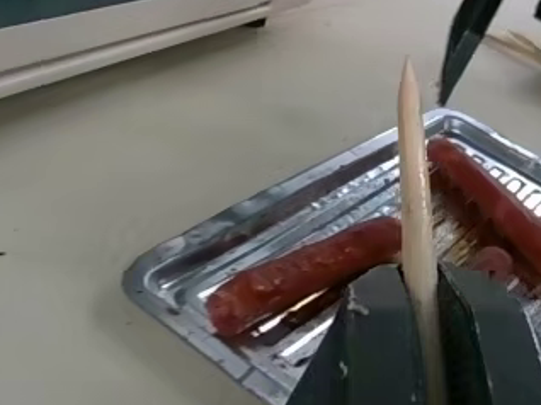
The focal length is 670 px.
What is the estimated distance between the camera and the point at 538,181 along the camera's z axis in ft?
1.054

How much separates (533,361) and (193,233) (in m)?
0.194

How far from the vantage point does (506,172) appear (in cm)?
32.8

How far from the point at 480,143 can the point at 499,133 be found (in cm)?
3.9

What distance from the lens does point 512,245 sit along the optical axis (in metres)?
0.278

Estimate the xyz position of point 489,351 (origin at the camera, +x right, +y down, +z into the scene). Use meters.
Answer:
(0.022, 0.015, 0.066)

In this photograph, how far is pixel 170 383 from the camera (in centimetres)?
19.7

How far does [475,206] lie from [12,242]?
187 mm

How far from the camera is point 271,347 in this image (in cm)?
21.1

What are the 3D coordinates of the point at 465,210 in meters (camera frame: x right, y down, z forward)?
(0.087, 0.003, 0.297)

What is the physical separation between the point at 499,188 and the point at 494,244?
0.031 metres

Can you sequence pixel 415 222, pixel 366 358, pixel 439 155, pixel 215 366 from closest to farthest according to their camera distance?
pixel 366 358 < pixel 415 222 < pixel 215 366 < pixel 439 155

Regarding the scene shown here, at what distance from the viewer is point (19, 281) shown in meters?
0.230

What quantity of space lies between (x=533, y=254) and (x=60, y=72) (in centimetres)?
23.4

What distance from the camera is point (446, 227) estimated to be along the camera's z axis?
0.949 feet

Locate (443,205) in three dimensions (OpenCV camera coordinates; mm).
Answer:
(77, 1, 301)

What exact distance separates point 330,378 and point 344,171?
0.240 meters

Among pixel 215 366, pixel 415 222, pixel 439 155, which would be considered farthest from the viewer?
pixel 439 155

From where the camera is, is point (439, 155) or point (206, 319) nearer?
point (206, 319)

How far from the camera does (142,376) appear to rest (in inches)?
7.81

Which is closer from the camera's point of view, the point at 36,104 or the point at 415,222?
the point at 415,222

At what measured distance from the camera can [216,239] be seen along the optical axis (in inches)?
9.92
